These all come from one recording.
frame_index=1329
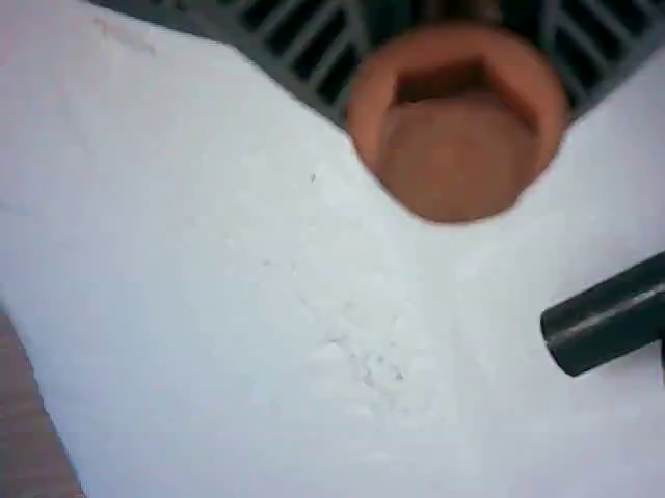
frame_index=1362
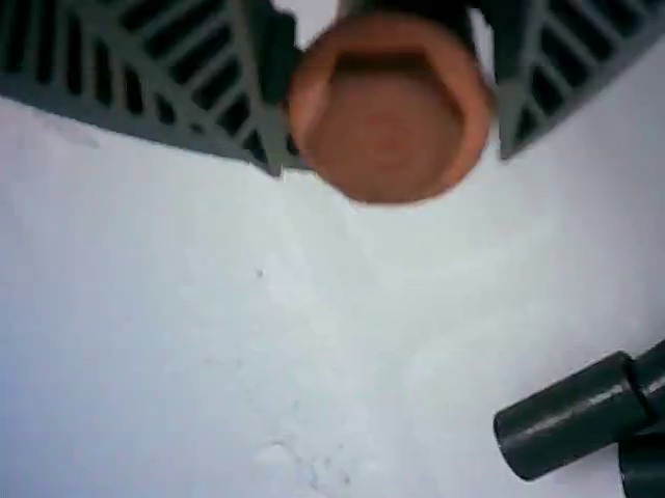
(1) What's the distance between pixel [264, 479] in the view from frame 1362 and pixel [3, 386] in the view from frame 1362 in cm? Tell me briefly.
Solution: My estimate is 13.4 centimetres.
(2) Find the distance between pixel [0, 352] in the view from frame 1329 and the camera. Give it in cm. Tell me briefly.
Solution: About 21.6 centimetres.
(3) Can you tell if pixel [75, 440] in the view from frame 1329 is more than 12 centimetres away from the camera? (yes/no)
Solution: Yes.
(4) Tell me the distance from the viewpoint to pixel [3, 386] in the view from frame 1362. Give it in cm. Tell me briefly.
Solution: Maybe 22.3 centimetres.
